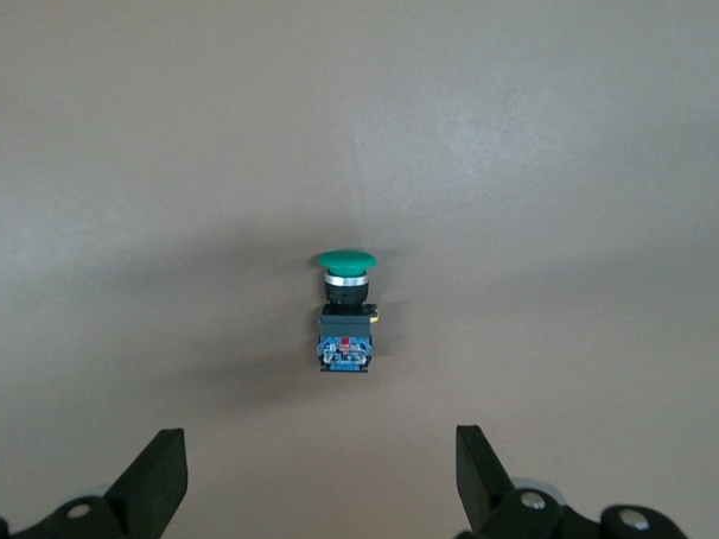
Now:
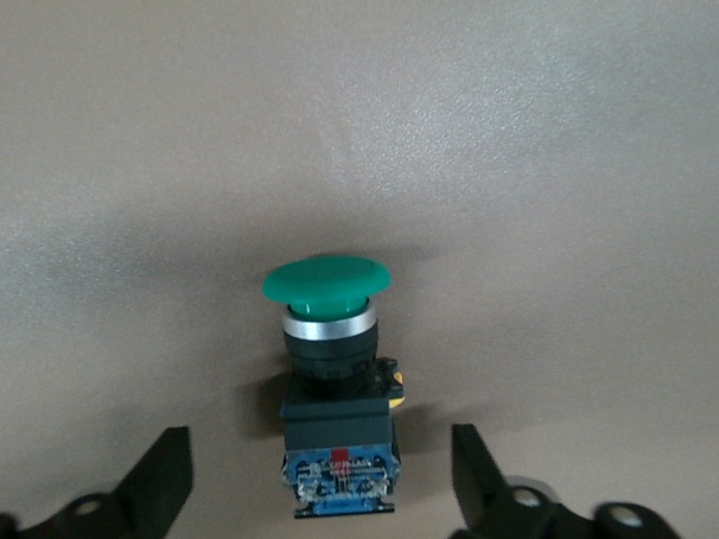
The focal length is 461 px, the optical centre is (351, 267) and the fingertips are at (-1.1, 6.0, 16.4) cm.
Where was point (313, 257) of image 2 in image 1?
[340, 249]
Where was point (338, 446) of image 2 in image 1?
[344, 336]
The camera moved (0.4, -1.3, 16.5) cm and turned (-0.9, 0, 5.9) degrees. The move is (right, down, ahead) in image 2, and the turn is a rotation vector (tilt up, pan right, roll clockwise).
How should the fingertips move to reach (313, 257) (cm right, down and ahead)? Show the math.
Match in image 1: (340, 249)
Lens distortion: small
Corrected for the turn = (340, 249) rotated by (0.9, 0, -5.9) degrees = (338, 243)
Parallax in x = 338 - 313 = 25 px
Pixels from centre = 338 - 351 = -13 px
Depth = (focal length * move right - pixels from centre * move ahead) / parallax = (461 * 0.4 - (-13) * 16.5) / 25 = (184.4 - (-214.5)) / 25 = 398.9 / 25 = 16.0 cm
Right of the camera = (x - centre x) * depth / focal length = (313 - 351) * 16.0 / 461 = -1.3 cm
Down from the camera = (y - centre y) * depth / focal length = (257 - 267) * 16.0 / 461 = -0.3 cm
From the fingertips = (right, down, depth) - fingertips = (-1.3, -0.3, 16.0) - (-1.1, 6.0, 16.4) = (-0.2, -6.3, -0.4) cm
If I closed now, would that point be between the fingertips? no
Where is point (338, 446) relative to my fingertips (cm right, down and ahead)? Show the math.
Match in image 1: (344, 336)
Lens distortion: small
Corrected for the turn = (344, 336) rotated by (0.9, 0, -5.9) degrees = (351, 329)
Parallax in y = 329 - 446 = -117 px
Pixels from centre = 329 - 267 = 62 px
Depth = (focal length * move down - pixels from centre * move ahead) / parallax = (461 * (-1.3) - 62 * 16.5) / (-117) = (-599.3 - 1023) / (-117) = -1622.3 / (-117) = 13.9 cm
Right of the camera = (x - centre x) * depth / focal length = (338 - 351) * 13.9 / 461 = -0.4 cm
Down from the camera = (y - centre y) * depth / focal length = (446 - 267) * 13.9 / 461 = 5.4 cm
From the fingertips = (right, down, depth) - fingertips = (-0.4, 5.4, 13.9) - (-1.1, 6.0, 16.4) = (0.7, -0.6, -2.5) cm
If I closed now, would that point be between the fingertips? maybe
